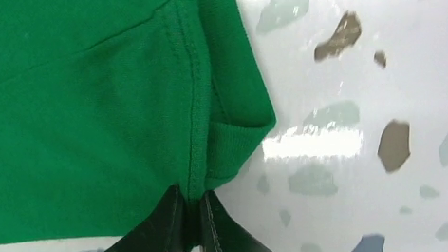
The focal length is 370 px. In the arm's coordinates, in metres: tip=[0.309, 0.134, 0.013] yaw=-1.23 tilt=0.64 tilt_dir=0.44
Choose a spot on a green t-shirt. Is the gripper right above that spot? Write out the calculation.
Green t-shirt: pixel (27, 77)
Where the gripper would land: (191, 195)
Gap right in the picture: about -0.062 m
Gap up in the picture: about 0.046 m
Picture right, in the arm's axes = (cos(yaw), sin(yaw)) = (cos(-1.23), sin(-1.23)) = (0.334, -0.942)
Picture up, in the arm's axes = (-sin(yaw), cos(yaw)) = (0.942, 0.334)
Move = gap right * picture right + gap up * picture up = -0.062 * (0.334, -0.942) + 0.046 * (0.942, 0.334) = (0.023, 0.074) m
Target = tip + move = (0.309, 0.134) + (0.023, 0.074) = (0.332, 0.208) m
Distance to move = sqrt(0.023^2 + 0.074^2) = 0.077 m
Lined up (within 0.02 m)? 0.077 >= 0.02, so no
